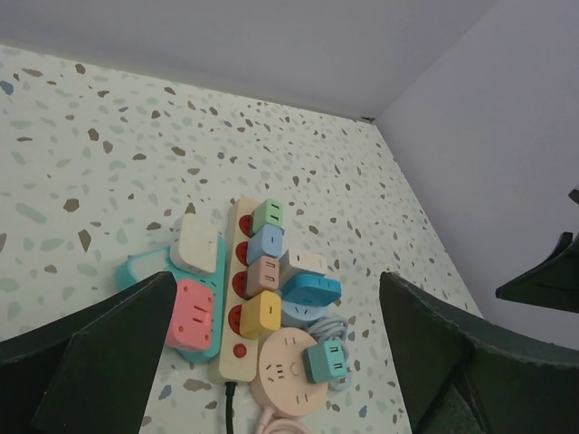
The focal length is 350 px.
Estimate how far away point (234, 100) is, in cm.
66.5
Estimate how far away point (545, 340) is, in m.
0.735
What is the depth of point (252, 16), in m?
0.572
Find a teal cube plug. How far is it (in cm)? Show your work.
Position in the image: (324, 361)
Edge pixels: (320, 342), (328, 380)
Span in the image = sqrt((328 - 320)^2 + (380 - 342)^2) = 39 px
Real span ≈ 4.1 cm
Distance = focal length * real span / span in the image = 350 * 4.1 / 39 = 36.8 cm
